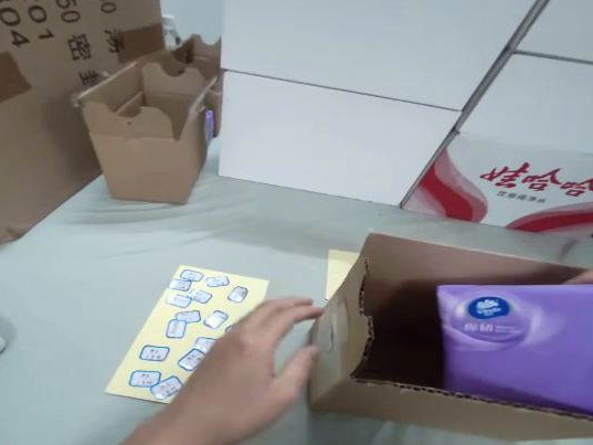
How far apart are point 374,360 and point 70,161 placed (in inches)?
21.17

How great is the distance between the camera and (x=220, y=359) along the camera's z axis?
19.8cm

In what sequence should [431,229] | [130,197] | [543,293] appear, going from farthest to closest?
1. [431,229]
2. [130,197]
3. [543,293]

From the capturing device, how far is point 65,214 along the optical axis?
1.599 ft

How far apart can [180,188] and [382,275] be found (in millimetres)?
379

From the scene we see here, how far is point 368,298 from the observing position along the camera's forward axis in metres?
0.306

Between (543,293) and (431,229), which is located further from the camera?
(431,229)

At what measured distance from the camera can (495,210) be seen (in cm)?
65.7

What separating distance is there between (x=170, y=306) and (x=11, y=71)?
1.269 ft

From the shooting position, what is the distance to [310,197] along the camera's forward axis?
634 mm

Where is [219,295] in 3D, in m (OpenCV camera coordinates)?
(-0.096, 0.120, 0.415)

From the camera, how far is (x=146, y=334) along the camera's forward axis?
13.64 inches

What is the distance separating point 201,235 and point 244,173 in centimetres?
20.1

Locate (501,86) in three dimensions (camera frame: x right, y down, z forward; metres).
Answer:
(0.256, -0.224, 0.496)

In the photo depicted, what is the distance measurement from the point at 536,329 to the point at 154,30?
32.21 inches

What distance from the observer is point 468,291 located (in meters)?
0.239

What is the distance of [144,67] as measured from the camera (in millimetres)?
603

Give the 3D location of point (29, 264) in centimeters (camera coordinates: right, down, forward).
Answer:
(-32.8, 6.8, 39.8)

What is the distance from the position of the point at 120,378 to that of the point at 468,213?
64.2 cm

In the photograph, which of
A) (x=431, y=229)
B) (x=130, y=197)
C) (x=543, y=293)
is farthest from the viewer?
(x=431, y=229)

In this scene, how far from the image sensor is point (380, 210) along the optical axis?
0.643 m
